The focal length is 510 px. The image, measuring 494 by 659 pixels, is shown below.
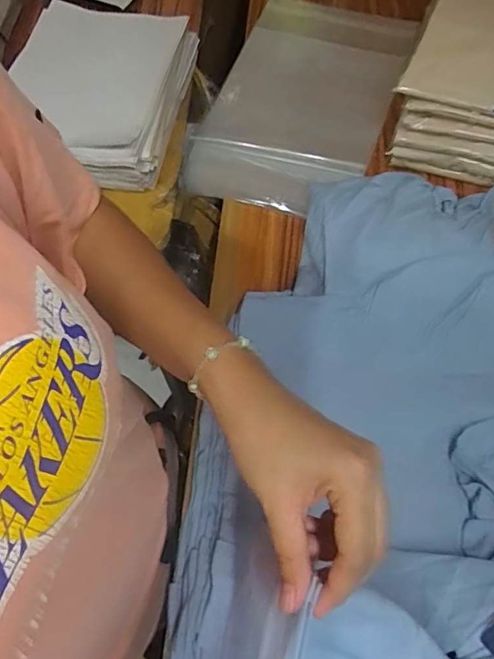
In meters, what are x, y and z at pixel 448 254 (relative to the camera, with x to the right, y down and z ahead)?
(0.190, -0.071, 0.508)

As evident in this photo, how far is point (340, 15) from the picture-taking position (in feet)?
2.626

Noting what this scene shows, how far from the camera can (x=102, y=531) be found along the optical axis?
29.0cm

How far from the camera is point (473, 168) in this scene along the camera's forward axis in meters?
0.625

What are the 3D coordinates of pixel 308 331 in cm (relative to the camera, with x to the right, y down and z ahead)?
(6.1, 0.3, 52.5)

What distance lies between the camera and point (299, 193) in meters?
0.681

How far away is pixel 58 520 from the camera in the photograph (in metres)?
0.212

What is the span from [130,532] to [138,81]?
0.618 m

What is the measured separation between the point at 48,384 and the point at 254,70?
2.261ft

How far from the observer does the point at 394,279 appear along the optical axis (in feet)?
1.635

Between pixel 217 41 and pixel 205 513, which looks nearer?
pixel 205 513

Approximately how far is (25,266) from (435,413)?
0.397 m

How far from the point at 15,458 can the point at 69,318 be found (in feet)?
0.209

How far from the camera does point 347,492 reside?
9.74 inches

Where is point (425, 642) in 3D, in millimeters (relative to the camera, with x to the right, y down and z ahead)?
(103, 184, 305)

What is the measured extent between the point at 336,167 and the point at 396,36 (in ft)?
0.969

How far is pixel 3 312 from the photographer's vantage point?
0.191 meters

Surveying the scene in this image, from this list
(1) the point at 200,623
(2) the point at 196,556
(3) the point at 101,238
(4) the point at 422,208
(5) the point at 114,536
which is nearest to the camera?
(5) the point at 114,536

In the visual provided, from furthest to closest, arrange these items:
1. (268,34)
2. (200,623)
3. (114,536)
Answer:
(268,34) > (200,623) > (114,536)

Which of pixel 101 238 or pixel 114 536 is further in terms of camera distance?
pixel 101 238

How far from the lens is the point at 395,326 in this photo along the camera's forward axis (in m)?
0.496

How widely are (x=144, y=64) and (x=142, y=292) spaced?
1.700 feet
